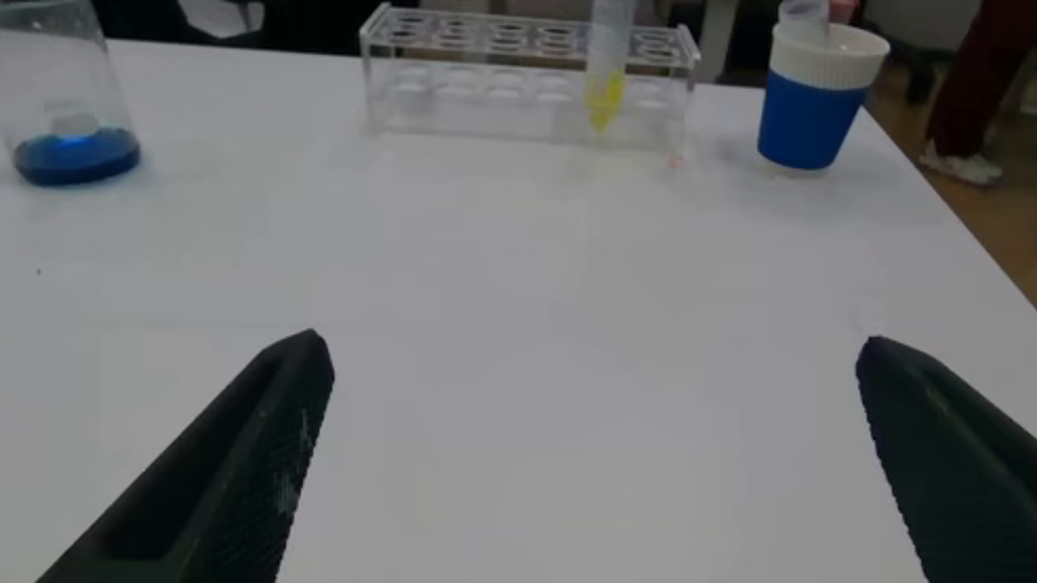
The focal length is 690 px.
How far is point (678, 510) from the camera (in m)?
0.275
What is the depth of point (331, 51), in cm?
107.1
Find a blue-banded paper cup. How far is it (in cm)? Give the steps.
Position in the image: (823, 74)
Opposite edges: (765, 89), (861, 103)
Apparent size = √((861 − 765)² + (103 − 89)²) = 97 px
Physical size ≈ 6.5 cm
Distance from the camera = focal length × physical size / apparent size = 690 × 6.5 / 97 = 46.2 cm
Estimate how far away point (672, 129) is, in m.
0.524
